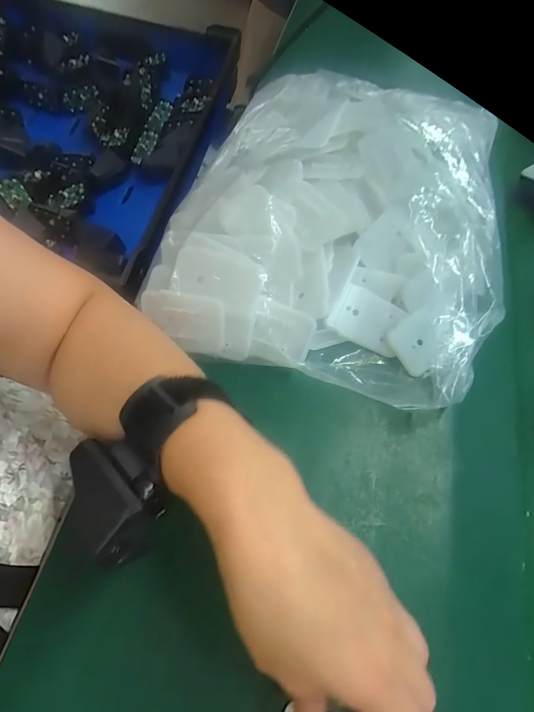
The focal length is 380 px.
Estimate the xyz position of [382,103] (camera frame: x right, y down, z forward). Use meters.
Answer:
(0.096, -0.211, 0.319)

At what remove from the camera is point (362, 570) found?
0.583 feet

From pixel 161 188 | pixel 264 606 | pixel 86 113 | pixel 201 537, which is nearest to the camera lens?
pixel 264 606

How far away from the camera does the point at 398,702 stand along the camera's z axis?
153 mm

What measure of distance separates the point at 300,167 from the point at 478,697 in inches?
14.80

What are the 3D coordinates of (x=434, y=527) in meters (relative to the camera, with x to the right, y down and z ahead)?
(0.113, 0.115, 0.256)

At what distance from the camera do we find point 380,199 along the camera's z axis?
0.321m

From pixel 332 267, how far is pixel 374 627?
23.5 cm

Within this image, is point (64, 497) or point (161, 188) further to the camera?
point (161, 188)

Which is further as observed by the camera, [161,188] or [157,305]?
[161,188]

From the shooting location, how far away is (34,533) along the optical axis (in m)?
0.263

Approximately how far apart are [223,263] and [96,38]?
2.106 ft

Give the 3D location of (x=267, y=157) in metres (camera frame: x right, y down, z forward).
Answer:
(0.000, -0.163, 0.314)

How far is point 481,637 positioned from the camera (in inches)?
9.09

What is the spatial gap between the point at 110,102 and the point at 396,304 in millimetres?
582

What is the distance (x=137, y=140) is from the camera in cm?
58.9

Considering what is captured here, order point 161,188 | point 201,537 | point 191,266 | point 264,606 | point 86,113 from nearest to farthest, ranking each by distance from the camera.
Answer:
1. point 264,606
2. point 201,537
3. point 191,266
4. point 161,188
5. point 86,113

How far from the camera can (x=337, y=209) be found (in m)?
0.308

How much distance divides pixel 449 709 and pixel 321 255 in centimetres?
29.9

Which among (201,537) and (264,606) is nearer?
(264,606)

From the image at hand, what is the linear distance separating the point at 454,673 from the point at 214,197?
345 millimetres

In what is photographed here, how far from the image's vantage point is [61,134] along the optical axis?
61.5 centimetres

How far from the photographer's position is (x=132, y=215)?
55.7 centimetres
